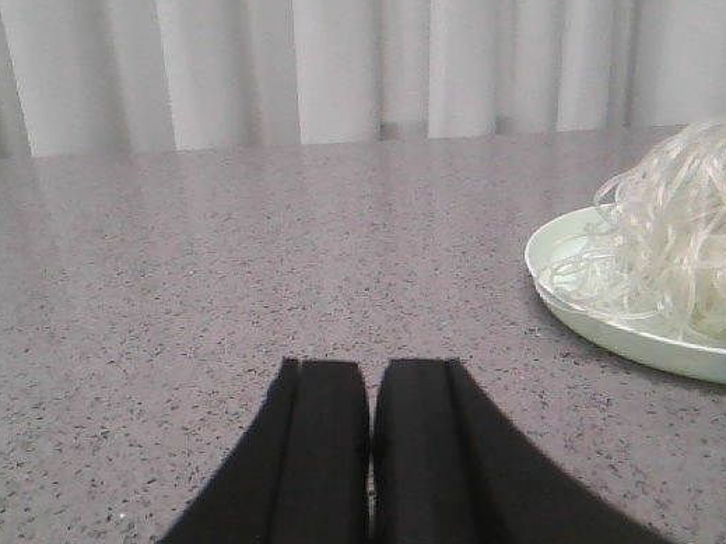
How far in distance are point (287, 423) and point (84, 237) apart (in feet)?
1.436

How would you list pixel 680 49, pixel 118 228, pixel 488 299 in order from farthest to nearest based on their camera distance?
pixel 680 49 > pixel 118 228 > pixel 488 299

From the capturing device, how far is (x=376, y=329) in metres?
0.337

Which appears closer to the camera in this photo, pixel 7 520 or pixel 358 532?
pixel 358 532

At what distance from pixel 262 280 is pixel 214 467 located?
163mm

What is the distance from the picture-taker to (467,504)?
0.083 metres

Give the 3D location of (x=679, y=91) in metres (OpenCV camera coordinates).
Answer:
(0.318, -0.182, 0.684)

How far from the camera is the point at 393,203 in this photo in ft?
1.682

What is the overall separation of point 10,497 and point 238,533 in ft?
0.689

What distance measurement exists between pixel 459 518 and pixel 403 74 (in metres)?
0.673

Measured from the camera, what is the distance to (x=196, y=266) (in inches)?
16.72

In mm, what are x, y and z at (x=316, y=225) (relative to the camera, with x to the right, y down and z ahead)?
(-32, -32, 479)

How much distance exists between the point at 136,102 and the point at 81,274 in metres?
0.351

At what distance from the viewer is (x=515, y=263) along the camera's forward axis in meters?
0.397

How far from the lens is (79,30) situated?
0.675 metres

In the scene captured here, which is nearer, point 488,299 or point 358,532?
point 358,532

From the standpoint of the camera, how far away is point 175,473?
0.250 m

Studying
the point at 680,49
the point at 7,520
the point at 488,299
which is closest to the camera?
the point at 7,520

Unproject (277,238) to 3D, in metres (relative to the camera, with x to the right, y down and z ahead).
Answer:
(-0.057, -0.023, 0.461)

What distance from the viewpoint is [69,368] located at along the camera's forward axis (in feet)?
1.062

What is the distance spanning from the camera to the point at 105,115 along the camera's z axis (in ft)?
2.357

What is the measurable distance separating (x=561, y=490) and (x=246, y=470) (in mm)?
36

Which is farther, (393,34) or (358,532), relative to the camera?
(393,34)
